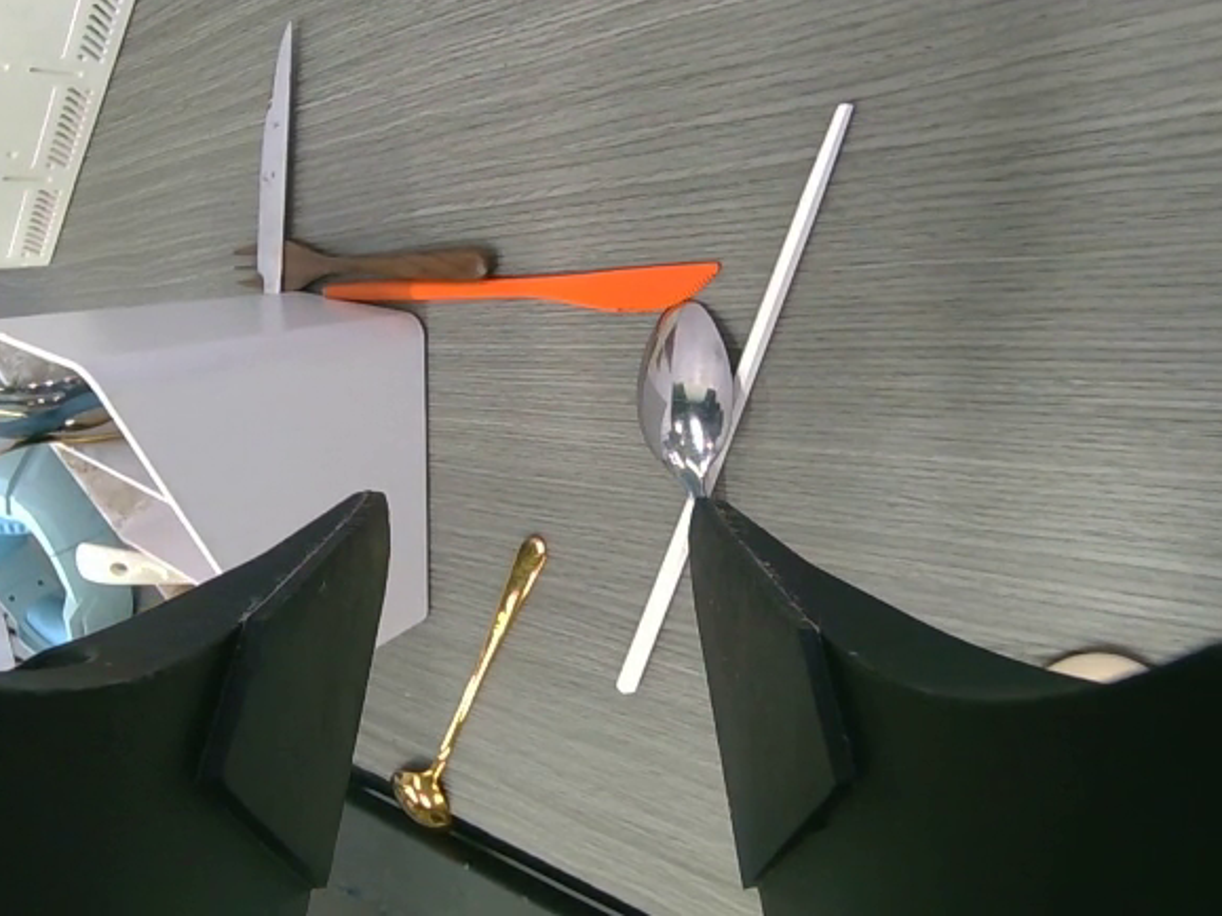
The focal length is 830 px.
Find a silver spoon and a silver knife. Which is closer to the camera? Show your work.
Silver spoon: at (684, 389), depth ≈ 25.7 cm
Silver knife: at (277, 119), depth ≈ 36.0 cm
Depths: 25.7 < 36.0
Answer: silver spoon
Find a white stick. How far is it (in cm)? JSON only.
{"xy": [665, 583], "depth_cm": 28.4}
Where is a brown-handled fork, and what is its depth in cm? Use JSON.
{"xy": [309, 266], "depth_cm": 36.6}
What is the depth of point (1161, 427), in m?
0.190
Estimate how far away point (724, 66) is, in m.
0.236
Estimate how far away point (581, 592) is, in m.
0.313
